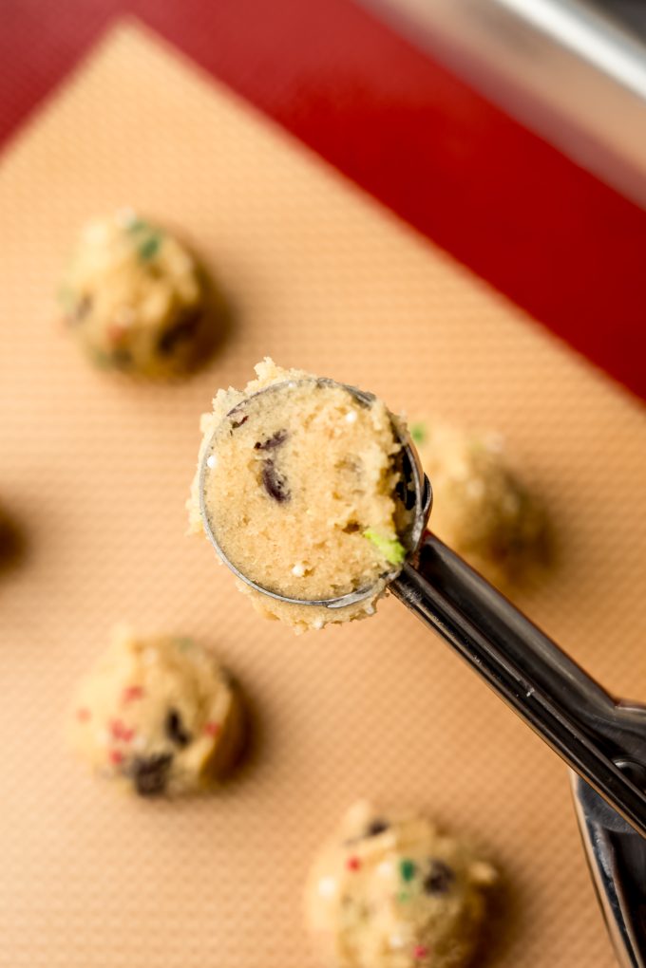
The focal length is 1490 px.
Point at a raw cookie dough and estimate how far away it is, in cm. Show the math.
Location: (303, 493)
Edges: (262, 363), (342, 621)
Size in the image = sqrt((342 - 262)^2 + (621 - 363)^2) = 270 px
Actual size: about 4.7 cm
Distance = focal length * actual size / size in the image = 1490 * 4.7 / 270 = 25.9 cm
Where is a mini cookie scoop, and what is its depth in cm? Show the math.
Location: (277, 488)
Edges: (209, 441), (425, 527)
Size in the image = sqrt((425 - 209)^2 + (527 - 441)^2) = 232 px
Actual size: about 3.9 cm
Distance = focal length * actual size / size in the image = 1490 * 3.9 / 232 = 25.0 cm
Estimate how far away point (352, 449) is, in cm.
25.4
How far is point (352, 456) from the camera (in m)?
0.254
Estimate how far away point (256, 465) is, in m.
0.258
